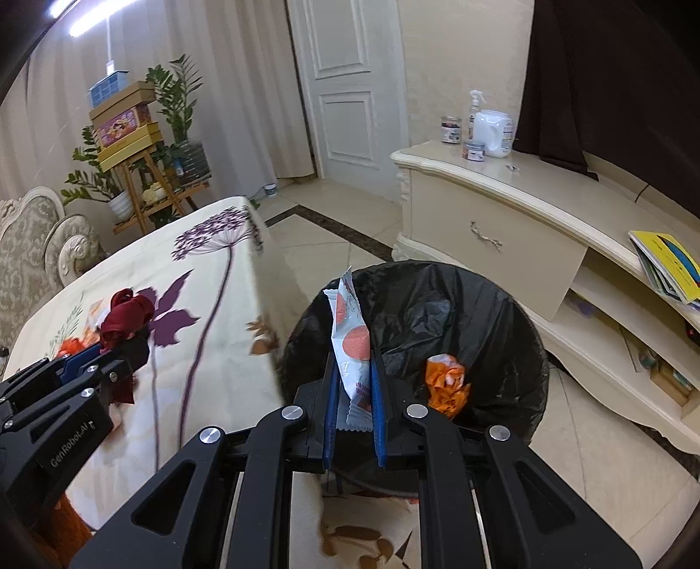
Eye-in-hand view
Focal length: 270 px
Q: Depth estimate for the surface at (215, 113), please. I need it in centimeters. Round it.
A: Maybe 130 cm.
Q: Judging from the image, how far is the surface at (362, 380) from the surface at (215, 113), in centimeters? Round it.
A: Just about 195 cm.
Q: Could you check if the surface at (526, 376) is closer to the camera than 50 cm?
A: yes
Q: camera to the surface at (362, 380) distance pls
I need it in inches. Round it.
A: Approximately 4 in.
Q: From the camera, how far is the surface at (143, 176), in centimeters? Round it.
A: Close to 97 cm.
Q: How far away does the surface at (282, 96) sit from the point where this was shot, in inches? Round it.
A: The depth is 60 in.
